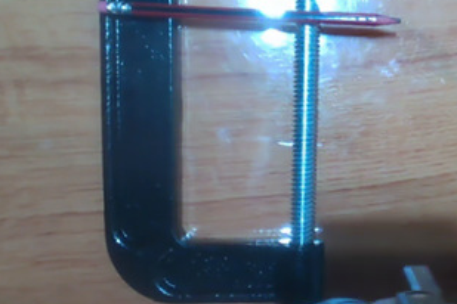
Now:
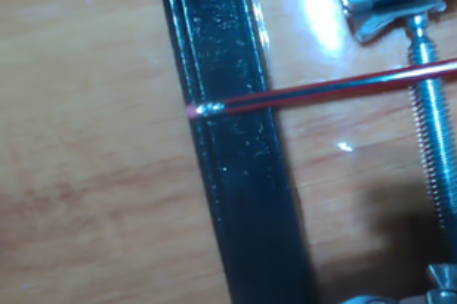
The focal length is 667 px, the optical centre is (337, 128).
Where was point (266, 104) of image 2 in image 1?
[168, 14]
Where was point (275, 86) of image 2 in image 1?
[180, 3]
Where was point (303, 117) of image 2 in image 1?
[200, 37]
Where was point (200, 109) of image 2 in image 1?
[110, 6]
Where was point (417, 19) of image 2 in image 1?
out of view
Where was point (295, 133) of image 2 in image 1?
[190, 49]
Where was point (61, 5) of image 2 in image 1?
out of view
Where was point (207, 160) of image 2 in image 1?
[108, 52]
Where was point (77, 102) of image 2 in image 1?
out of view
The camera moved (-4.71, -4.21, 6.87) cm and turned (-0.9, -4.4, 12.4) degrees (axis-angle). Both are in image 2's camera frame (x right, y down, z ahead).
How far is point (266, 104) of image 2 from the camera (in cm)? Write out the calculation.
Match in image 1: (168, 14)
Lens distortion: small
Without the rotation = (168, 14) rotated by (0.9, 4.4, -12.4) degrees = (200, 38)
Parallax in x = 200 − 266 = -66 px
Pixels from centre = 200 − 337 = -137 px
Depth = (focal length × move right − pixels from centre × move ahead) ÷ parallax = (667 × (-4.71) − (-137) × 6.87) ÷ (-66) = (-3141.57 − (-941.19)) ÷ (-66) = -2200.38 ÷ (-66) = 33.3 cm
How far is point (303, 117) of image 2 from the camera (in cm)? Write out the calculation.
Match in image 1: (200, 37)
Lens distortion: small
Without the rotation = (200, 37) rotated by (0.9, 4.4, -12.4) degrees = (235, 53)
Parallax in x = 235 − 303 = -68 px
Pixels from centre = 235 − 337 = -102 px
Depth = (focal length × move right − pixels from centre × move ahead) ÷ parallax = (667 × (-4.71) − (-102) × 6.87) ÷ (-68) = (-3141.57 − (-700.74)) ÷ (-68) = -2440.83 ÷ (-68) = 35.9 cm
